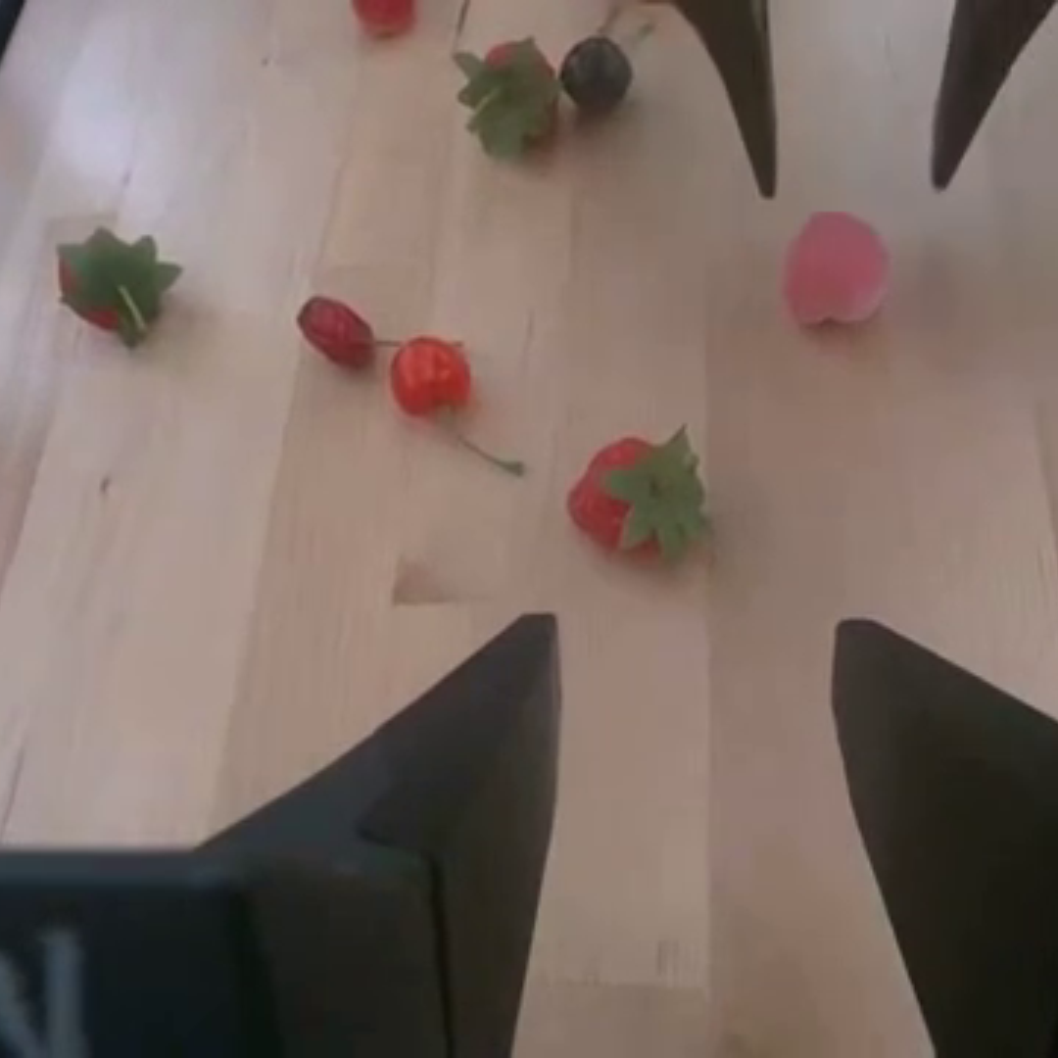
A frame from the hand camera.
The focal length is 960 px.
Is the pale pink fruit located at x=830, y=283 too wide to fit between gripper fingers opened all the way to 4.2 cm? Reply YES or NO.
NO
Holding the camera still, in which sideways direction must the green-topped strawberry located at x=119, y=277 be moved to be centred in the image?
right
What horizontal direction, left or right, takes the green-topped strawberry located at x=119, y=277 to the pale pink fruit located at x=830, y=283 in this picture?
right
